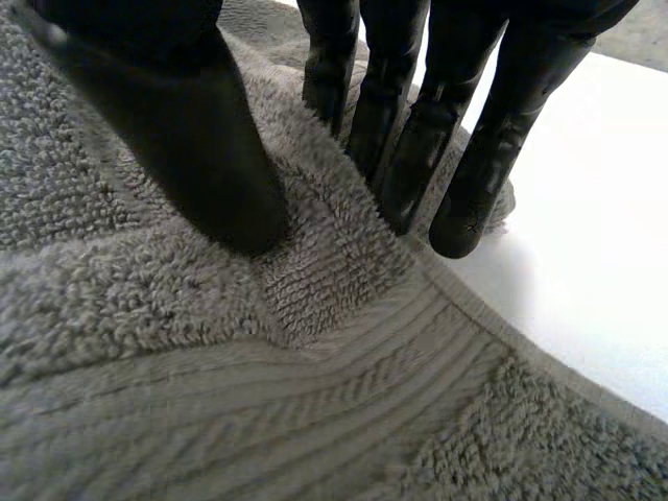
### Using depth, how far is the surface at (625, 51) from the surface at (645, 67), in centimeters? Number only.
2.9

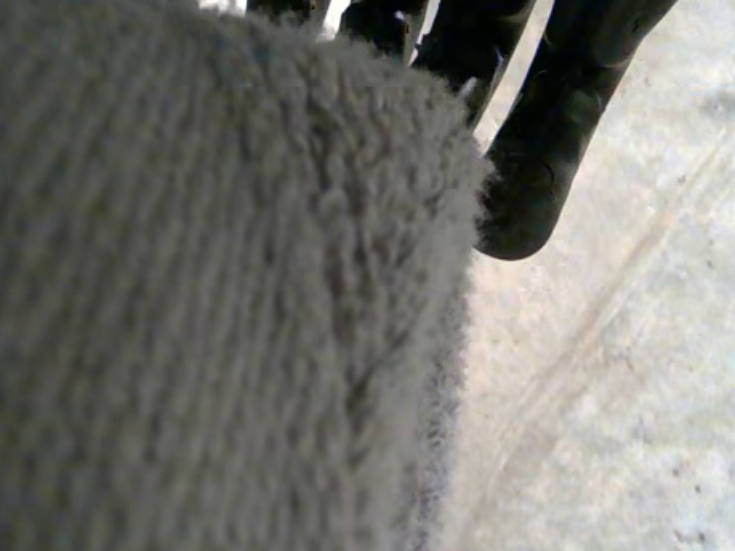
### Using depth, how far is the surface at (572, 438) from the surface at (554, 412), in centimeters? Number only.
3.1

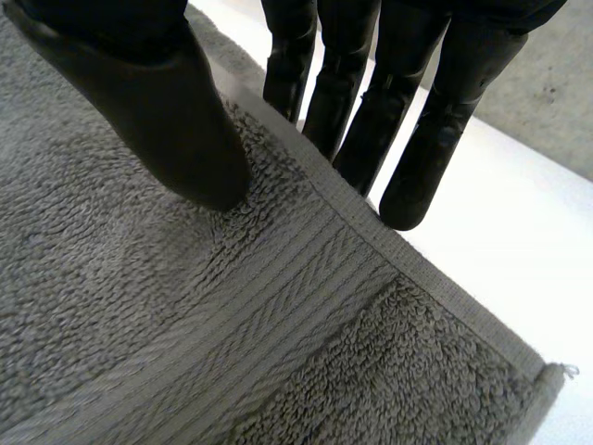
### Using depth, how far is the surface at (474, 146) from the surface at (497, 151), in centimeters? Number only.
3.5

